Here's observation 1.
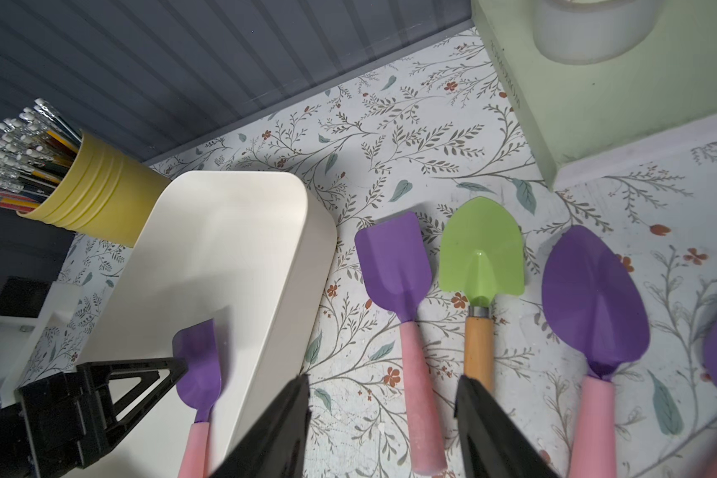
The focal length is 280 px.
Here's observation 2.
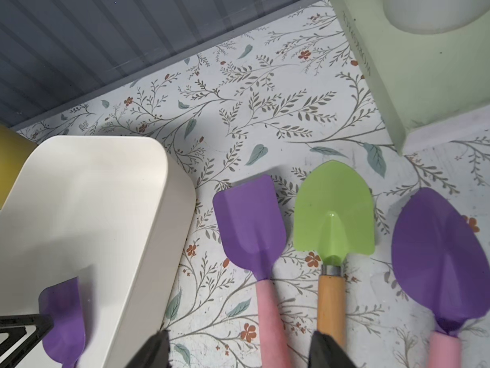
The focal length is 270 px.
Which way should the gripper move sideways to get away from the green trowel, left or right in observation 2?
Left.
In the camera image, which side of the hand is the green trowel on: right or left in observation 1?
Right.
